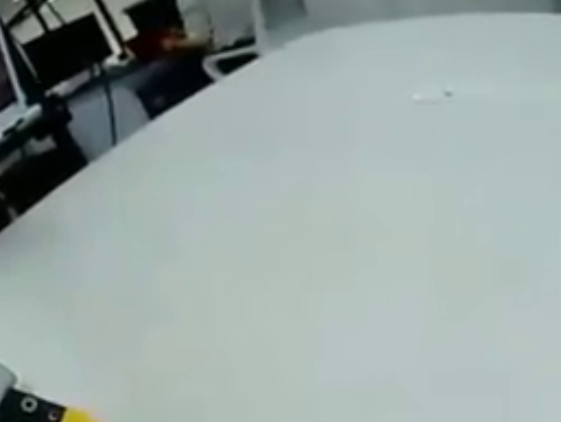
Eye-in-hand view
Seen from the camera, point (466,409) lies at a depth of 15.1cm.
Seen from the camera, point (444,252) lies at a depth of 23.5cm.
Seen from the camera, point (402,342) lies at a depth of 18.9cm.
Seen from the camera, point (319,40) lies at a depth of 98.6cm.
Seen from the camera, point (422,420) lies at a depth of 15.2cm.
